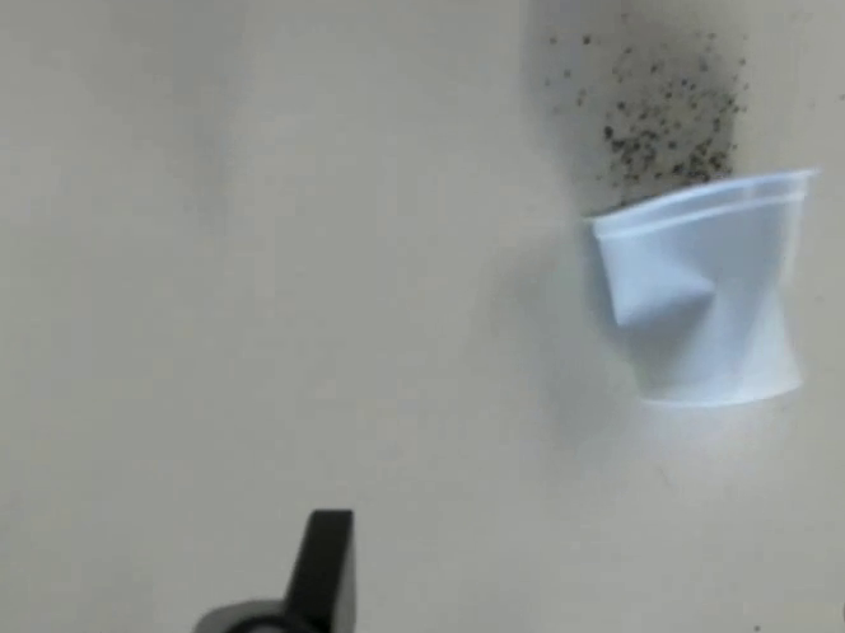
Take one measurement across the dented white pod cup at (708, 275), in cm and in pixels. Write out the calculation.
Actual size ≈ 5.2 cm
Edge pixels: (697, 186), (725, 404)
Size in the image = √((725 − 697)² + (404 − 186)²) = 220 px
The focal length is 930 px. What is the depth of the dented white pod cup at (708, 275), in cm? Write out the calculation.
Distance = focal length × actual size ÷ size in the image = 930 × 5.2 ÷ 220 = 22.0 cm
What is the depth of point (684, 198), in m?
0.220
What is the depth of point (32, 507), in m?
0.242
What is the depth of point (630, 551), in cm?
23.6
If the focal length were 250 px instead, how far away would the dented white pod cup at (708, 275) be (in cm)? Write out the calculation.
Distance = focal length × actual size ÷ size in the image = 250 × 5.2 ÷ 220 = 5.9 cm
